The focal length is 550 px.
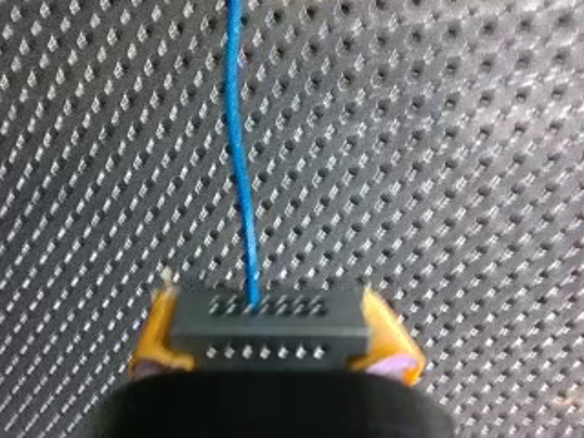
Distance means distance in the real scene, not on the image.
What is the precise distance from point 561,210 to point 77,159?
0.319 metres

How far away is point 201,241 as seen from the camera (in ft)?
1.269

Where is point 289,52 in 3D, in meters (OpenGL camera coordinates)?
(-0.002, 0.101, -0.336)

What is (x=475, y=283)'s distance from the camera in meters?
0.383

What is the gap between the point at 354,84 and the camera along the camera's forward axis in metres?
0.340

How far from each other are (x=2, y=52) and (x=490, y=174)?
322 millimetres

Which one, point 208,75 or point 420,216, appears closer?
point 208,75

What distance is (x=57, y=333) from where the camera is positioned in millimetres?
428

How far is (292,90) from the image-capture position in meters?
0.344

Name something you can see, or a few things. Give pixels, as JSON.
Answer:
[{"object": "connector", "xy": [271, 327]}]

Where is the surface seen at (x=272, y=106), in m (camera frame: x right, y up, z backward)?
(-0.012, 0.071, -0.348)

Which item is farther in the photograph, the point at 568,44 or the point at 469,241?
the point at 469,241

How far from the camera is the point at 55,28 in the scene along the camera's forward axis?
0.341 metres

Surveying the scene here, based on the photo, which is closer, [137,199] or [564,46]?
[564,46]

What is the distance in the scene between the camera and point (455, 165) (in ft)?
1.167

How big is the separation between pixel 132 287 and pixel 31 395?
14.8 cm

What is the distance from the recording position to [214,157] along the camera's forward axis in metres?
0.363

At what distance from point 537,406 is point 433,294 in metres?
0.120
